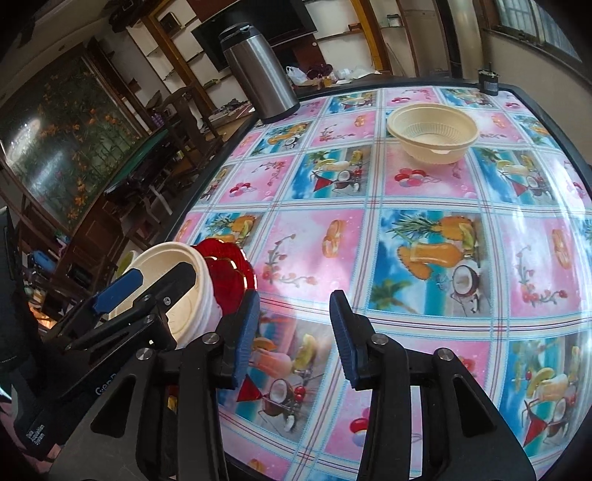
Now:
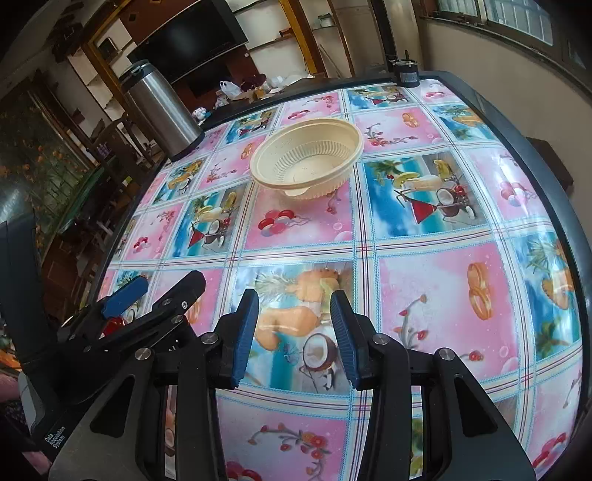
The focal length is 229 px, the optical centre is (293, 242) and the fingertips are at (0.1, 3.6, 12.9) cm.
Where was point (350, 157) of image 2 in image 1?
[473, 137]
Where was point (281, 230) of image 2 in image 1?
[417, 184]
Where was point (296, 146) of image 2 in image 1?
[418, 122]
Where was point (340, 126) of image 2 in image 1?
[455, 114]
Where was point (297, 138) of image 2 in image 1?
[419, 115]
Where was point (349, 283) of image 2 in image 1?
[481, 228]
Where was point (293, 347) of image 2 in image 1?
[444, 276]
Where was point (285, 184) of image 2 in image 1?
[429, 143]
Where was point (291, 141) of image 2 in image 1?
[415, 116]
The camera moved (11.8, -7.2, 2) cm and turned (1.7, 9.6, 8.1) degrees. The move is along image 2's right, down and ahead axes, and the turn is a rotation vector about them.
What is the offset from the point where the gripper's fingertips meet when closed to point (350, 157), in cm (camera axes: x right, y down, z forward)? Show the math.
Match in image 1: (473, 137)
Lens distortion: too large to triangulate
Depth by eye: about 21.9 cm
Right of the camera: about 5.9 cm
Down from the camera: about -8.7 cm
From the fingertips = (right, down, depth) - fingertips = (5.9, -8.7, 21.9) - (0.1, 3.6, 12.9) = (5.8, -12.3, 9.0) cm
Would the fingertips close on that exact spot? no
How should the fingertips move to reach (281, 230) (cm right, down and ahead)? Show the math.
Match in image 1: (417, 184)
Lens distortion: too large to triangulate
Depth by eye: about 26.2 cm
Right of the camera = (x - centre x) * depth / focal length = (281 - 293) * 26.2 / 229 = -1.4 cm
Down from the camera = (y - centre y) * depth / focal length = (230 - 242) * 26.2 / 229 = -1.4 cm
From the fingertips = (right, down, depth) - fingertips = (-1.4, -1.4, 26.2) - (0.1, 3.6, 12.9) = (-1.5, -5.0, 13.3) cm
Would the fingertips close on that exact spot? no
